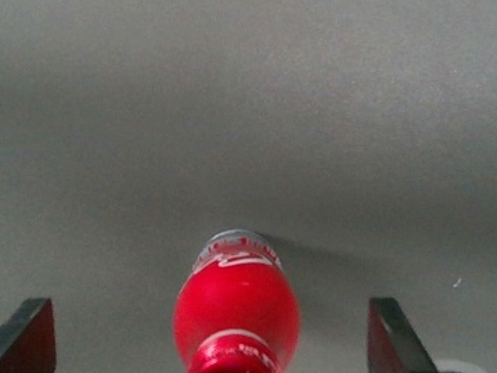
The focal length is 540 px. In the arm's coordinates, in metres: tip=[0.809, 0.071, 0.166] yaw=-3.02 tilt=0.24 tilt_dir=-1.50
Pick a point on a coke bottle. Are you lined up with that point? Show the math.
Coke bottle: pixel (237, 318)
Going straight down, the gripper lands at: (214, 273)
Gap right in the picture ≈ 0.010 m
Gap up in the picture ≈ -0.011 m
Picture right, in the arm's axes = (cos(yaw), sin(yaw)) = (cos(-3.02), sin(-3.02)) = (-0.993, -0.121)
Picture up, in the arm's axes = (-sin(yaw), cos(yaw)) = (0.121, -0.993)
Move = gap right × picture right + gap up × picture up = 0.010 × (-0.993, -0.121) + (-0.011) × (0.121, -0.993) = (-0.011, 0.010) m
Target = tip + move = (0.809, 0.071) + (-0.011, 0.010) = (0.798, 0.081) m
Length of the move = √((-0.011)² + 0.010²) = 0.015 m
Lined up (within 0.02 m)? 0.015 < 0.02, so yes
